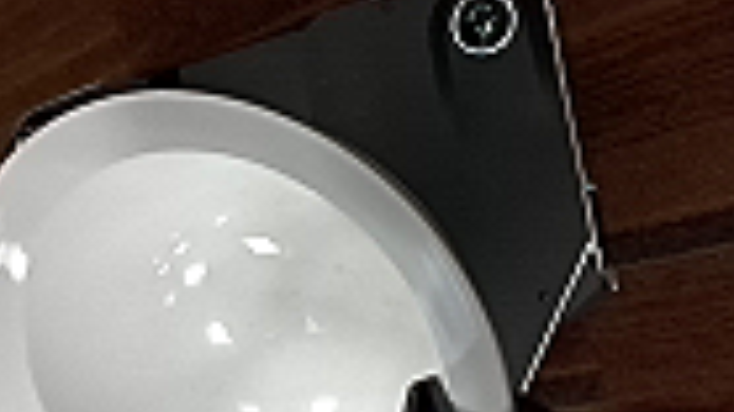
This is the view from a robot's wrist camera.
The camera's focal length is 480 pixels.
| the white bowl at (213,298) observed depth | 16 centimeters. |
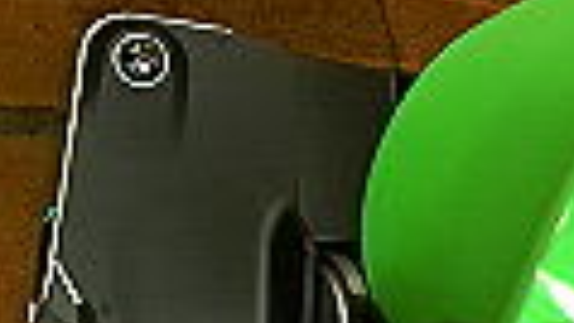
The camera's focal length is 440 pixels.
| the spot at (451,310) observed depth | 10 centimeters. |
